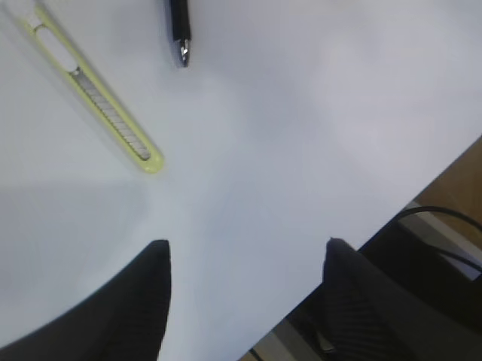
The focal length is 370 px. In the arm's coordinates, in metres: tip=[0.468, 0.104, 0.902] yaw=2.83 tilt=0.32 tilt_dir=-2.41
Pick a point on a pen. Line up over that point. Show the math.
Pen: at (179, 14)
Spot straight below the gripper: (213, 197)
Error right in the image ≈ -0.023 m
Error up in the image ≈ 0.116 m
Image right, in the arm's axes = (cos(yaw), sin(yaw)) = (cos(2.83), sin(2.83)) = (-0.952, 0.307)
Image up, in the arm's axes = (-sin(yaw), cos(yaw)) = (-0.307, -0.952)
Move = error right × image right + error up × image up = -0.023 × (-0.952, 0.307) + 0.116 × (-0.307, -0.952) = (-0.014, -0.117) m
Target = tip + move = (0.468, 0.104) + (-0.014, -0.117) = (0.454, -0.013) m
Length of the move = √((-0.014)² + (-0.117)²) = 0.118 m
Lined up before moving (within 0.02 m)? 0.118 ≥ 0.02, so no
